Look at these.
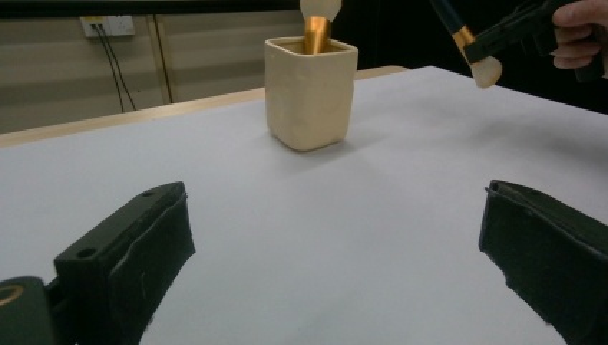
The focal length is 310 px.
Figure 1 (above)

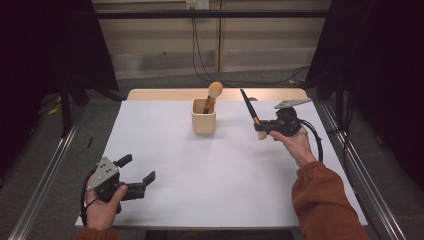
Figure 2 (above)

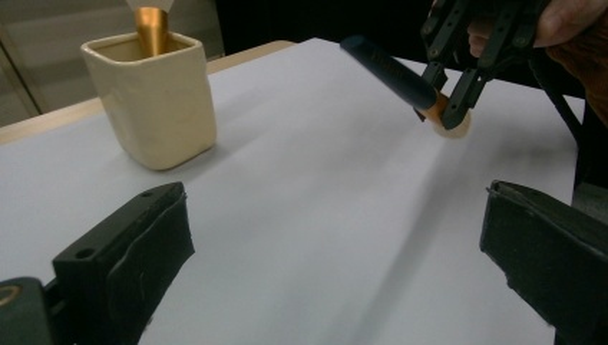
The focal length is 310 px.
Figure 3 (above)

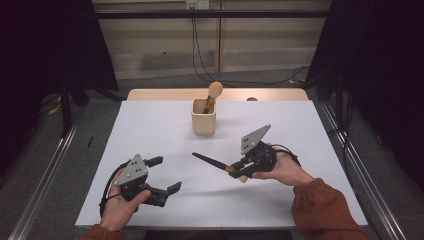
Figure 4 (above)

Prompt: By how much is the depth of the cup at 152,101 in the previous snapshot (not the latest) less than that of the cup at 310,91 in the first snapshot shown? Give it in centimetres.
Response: 5.2 cm

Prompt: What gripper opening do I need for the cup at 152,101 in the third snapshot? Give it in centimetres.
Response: ~10.2 cm

